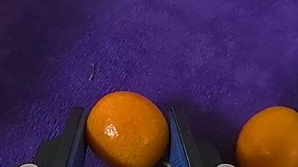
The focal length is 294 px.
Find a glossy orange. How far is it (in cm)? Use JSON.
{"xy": [127, 130], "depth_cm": 10.2}
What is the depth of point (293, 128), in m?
0.10
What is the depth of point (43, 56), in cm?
17.1
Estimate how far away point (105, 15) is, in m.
0.19
